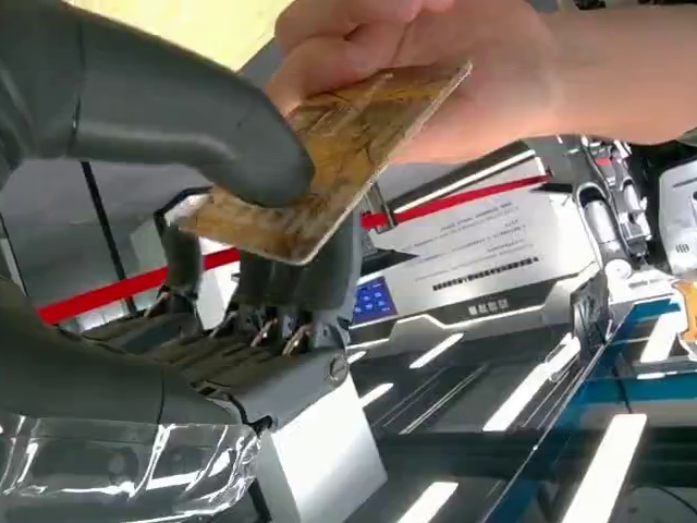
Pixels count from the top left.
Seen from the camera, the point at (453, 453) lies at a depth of 13.2 feet.
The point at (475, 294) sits 26.2 feet from the camera.
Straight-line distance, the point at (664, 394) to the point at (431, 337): 14.4 feet.
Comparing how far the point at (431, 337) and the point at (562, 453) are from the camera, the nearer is the point at (562, 453).
